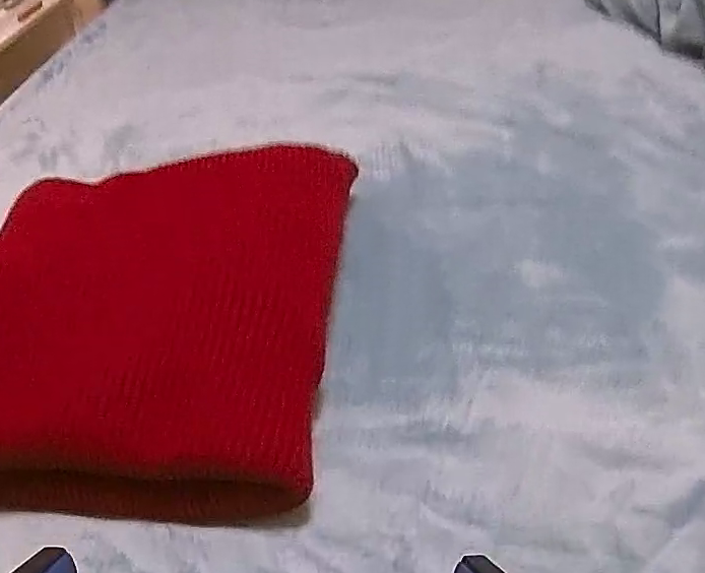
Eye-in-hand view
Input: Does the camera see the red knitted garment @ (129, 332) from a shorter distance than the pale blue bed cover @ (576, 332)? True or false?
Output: True
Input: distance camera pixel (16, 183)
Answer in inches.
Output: Its depth is about 27.9 inches.
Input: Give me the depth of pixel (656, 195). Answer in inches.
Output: Its depth is about 24.8 inches.
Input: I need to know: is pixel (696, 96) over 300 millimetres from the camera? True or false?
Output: True
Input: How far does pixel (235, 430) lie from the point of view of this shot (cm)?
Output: The camera is 37.6 centimetres from pixel (235, 430).
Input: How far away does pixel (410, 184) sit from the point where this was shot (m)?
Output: Roughly 0.654 metres from the viewpoint.
